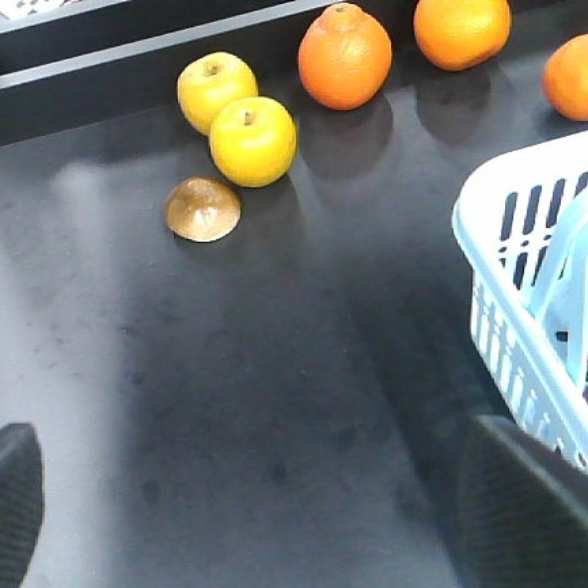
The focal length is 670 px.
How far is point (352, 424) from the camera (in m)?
0.490
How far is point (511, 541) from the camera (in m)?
0.104
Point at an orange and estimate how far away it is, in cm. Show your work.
Location: (344, 54)
Edges: (306, 33), (382, 83)
Apparent span = √((382 − 306)² + (83 − 33)²) = 91 px
Actual span ≈ 8.8 cm
Depth = focal length × actual span ÷ apparent span = 670 × 8.8 ÷ 91 = 64.8 cm
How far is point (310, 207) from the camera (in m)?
0.623
